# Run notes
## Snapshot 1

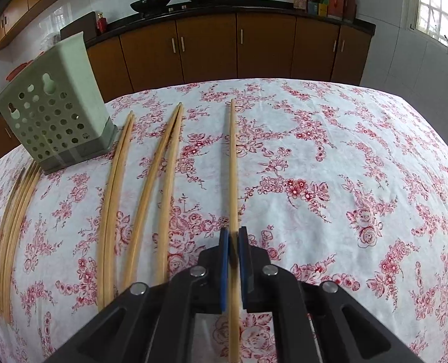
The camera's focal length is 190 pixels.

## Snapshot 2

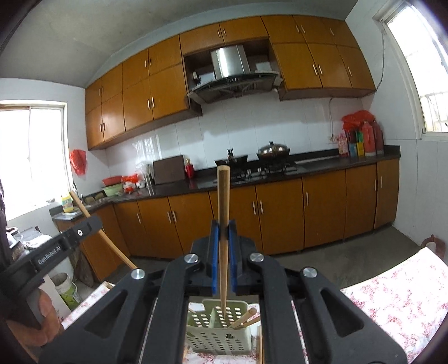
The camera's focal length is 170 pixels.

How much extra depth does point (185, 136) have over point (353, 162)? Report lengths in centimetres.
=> 77.3
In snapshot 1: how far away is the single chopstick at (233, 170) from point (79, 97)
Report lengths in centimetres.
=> 17.1
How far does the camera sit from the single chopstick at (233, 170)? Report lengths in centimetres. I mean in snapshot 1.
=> 16.5
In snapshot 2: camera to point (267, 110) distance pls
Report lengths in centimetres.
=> 171.7
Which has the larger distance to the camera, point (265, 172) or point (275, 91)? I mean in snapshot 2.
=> point (275, 91)
